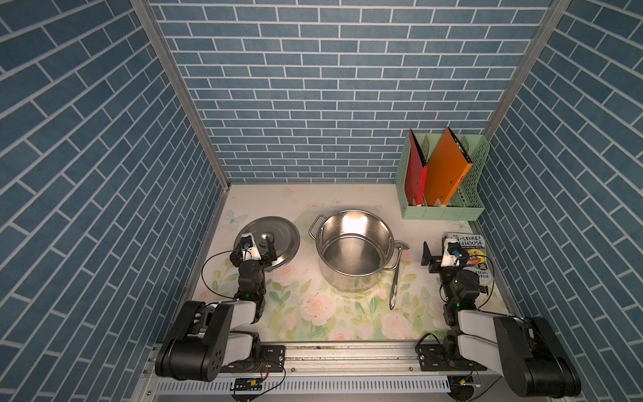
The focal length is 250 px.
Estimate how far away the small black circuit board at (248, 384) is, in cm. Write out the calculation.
Edge pixels: (234, 384), (261, 384)
Real size ≈ 8.1 cm
Apparent size = 261 - 234 = 27 px
Depth = focal length * real size / apparent size = 250 * 8.1 / 27 = 75.0 cm
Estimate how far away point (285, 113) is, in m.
0.981
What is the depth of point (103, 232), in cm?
59.9
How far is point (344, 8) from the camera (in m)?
0.725
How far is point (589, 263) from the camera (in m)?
0.645
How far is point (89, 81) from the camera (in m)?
0.563
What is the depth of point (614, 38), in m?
0.590
